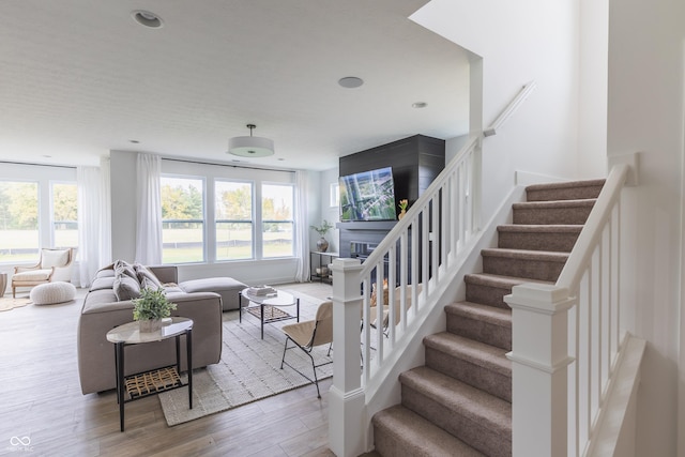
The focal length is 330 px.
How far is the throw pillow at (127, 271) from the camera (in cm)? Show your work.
Edge pixels: (113, 269), (135, 269)
Actual size ≈ 26.2 cm
Size in pixels = 135 − 113 = 22 px
Depth = focal length × actual size ÷ size in pixels = 330 × 26.2 ÷ 22 = 393.0 cm
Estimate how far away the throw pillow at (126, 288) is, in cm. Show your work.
Edge pixels: (113, 289), (140, 289)
Actual size ≈ 25.0 cm
Size in pixels = 140 − 113 = 27 px
Depth = focal length × actual size ÷ size in pixels = 330 × 25.0 ÷ 27 = 305.6 cm
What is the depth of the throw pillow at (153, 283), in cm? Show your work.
Edge pixels: (140, 283), (162, 286)
Actual size ≈ 26.4 cm
Size in pixels = √((162 − 140)² + (286 − 283)²) = 22 px
Depth = focal length × actual size ÷ size in pixels = 330 × 26.4 ÷ 22 = 396.0 cm
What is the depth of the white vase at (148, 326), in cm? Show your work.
Edge pixels: (138, 326), (162, 325)
Actual size ≈ 17.0 cm
Size in pixels = √((162 − 138)² + (326 − 325)²) = 24 px
Depth = focal length × actual size ÷ size in pixels = 330 × 17.0 ÷ 24 = 233.8 cm
